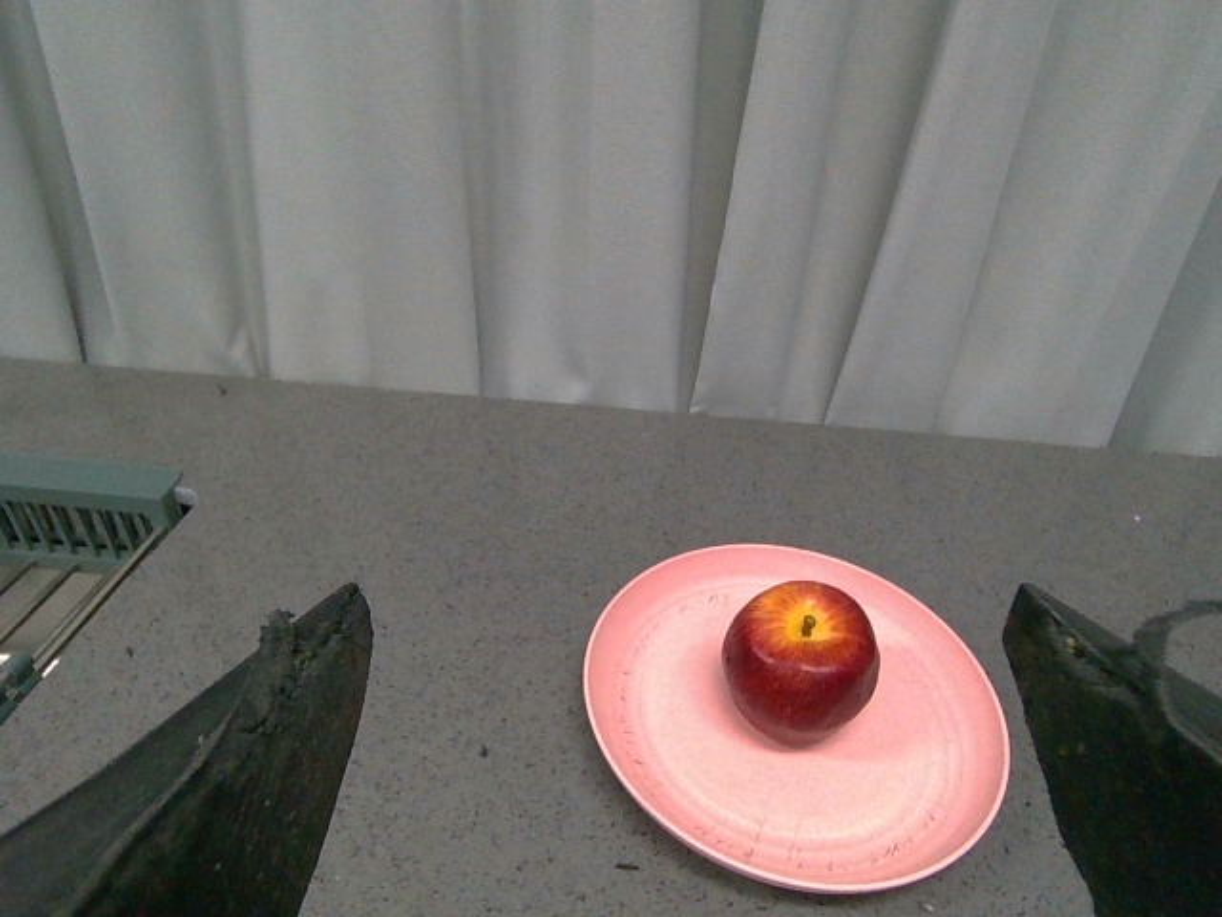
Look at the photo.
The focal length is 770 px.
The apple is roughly 8.1 centimetres across.
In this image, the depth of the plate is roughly 42.6 centimetres.
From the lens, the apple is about 37.4 centimetres away.
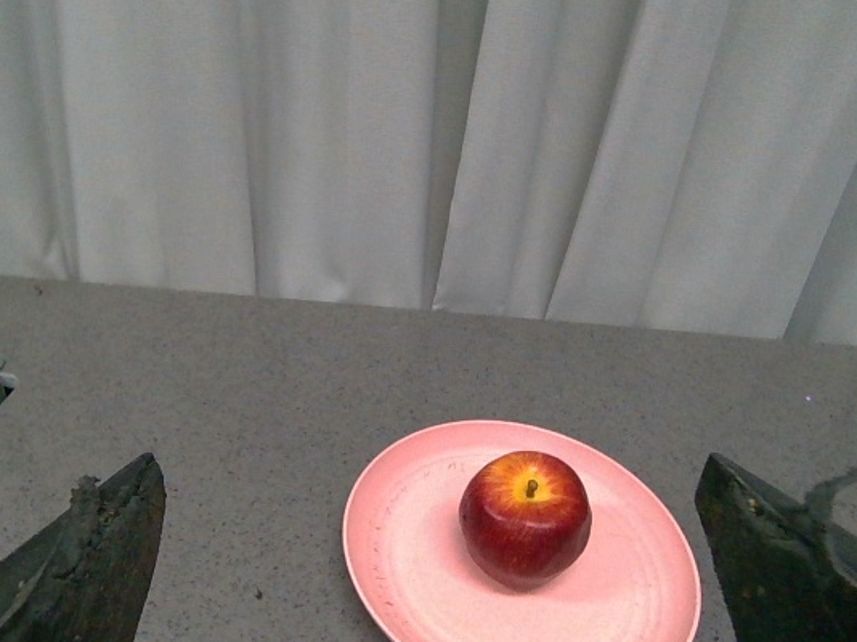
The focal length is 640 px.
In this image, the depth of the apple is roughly 37.4 centimetres.
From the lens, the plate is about 40.5 centimetres away.
